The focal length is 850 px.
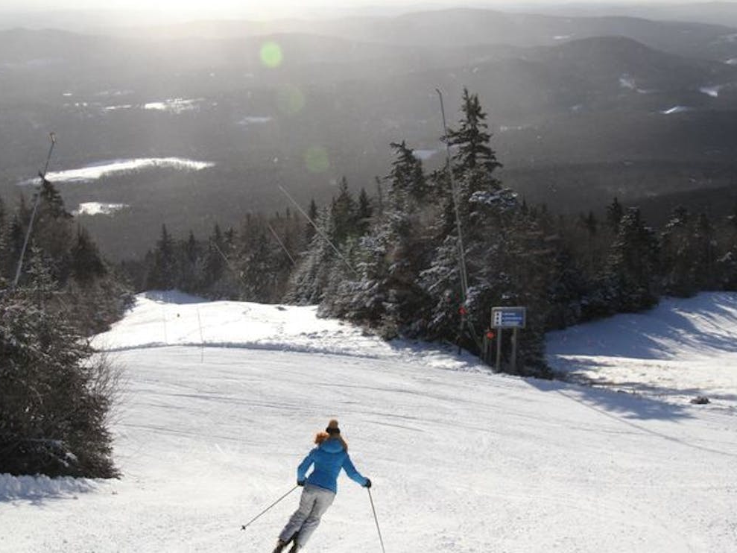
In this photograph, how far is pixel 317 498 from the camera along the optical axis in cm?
1057

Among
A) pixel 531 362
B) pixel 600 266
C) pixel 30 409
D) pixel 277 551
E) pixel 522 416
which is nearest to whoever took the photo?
pixel 277 551

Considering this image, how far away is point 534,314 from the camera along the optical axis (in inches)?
1265

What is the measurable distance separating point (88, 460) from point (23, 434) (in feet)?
4.24

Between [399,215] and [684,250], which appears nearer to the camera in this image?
[399,215]

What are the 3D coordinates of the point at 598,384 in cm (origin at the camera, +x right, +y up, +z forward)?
(836, -394, 3064)

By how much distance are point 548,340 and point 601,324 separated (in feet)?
20.9

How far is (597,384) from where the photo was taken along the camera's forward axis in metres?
31.0

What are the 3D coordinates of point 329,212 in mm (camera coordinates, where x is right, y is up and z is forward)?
(-3291, 5328, 71017)

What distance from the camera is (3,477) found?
12089 mm

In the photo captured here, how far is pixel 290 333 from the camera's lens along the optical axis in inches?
1285

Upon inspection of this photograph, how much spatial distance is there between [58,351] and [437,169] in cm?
3334

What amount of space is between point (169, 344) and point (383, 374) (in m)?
8.81

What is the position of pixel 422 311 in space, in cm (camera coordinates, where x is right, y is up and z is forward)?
(214, -139, 3328)

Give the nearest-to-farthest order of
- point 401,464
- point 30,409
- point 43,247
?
point 30,409 → point 401,464 → point 43,247

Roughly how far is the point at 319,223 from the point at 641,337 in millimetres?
29083

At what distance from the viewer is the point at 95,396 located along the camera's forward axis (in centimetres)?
1467

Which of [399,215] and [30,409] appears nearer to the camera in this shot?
[30,409]

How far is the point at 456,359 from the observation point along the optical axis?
2988 cm

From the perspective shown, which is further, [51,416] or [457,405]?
[457,405]

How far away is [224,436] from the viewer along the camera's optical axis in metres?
18.5

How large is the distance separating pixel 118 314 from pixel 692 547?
48.1 meters

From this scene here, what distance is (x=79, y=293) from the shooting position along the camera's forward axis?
49122 millimetres
